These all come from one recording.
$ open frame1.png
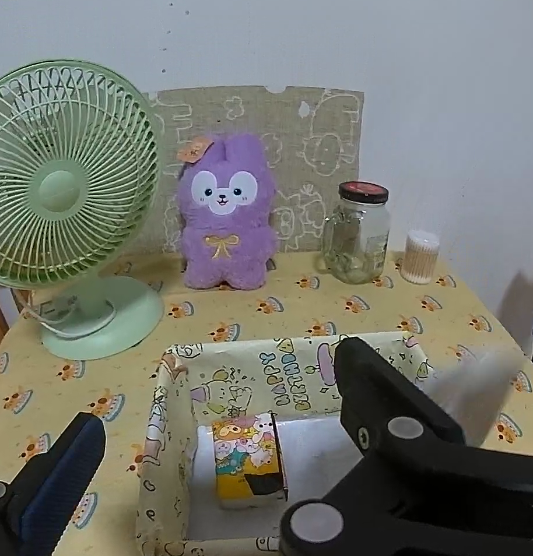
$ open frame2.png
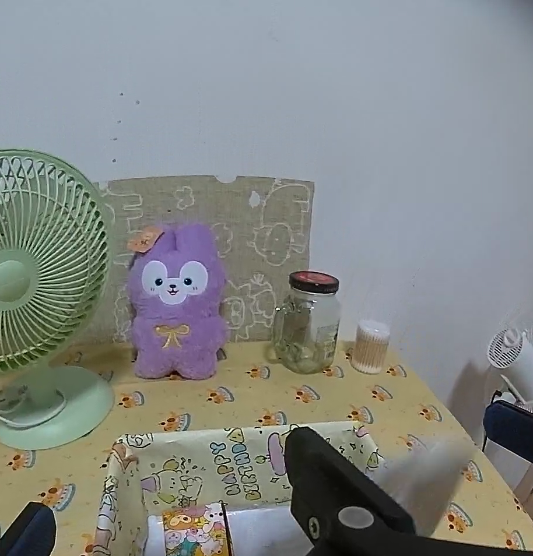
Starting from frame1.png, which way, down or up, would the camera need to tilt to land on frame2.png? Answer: up
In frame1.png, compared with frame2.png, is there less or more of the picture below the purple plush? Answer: more
